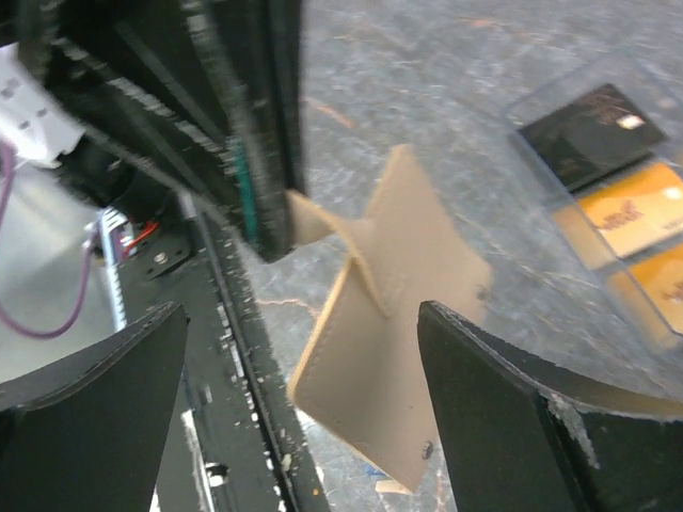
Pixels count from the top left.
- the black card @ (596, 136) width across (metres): 0.077
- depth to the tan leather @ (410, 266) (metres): 0.168
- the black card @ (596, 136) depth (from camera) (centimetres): 34.4
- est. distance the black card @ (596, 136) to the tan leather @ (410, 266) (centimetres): 26.9
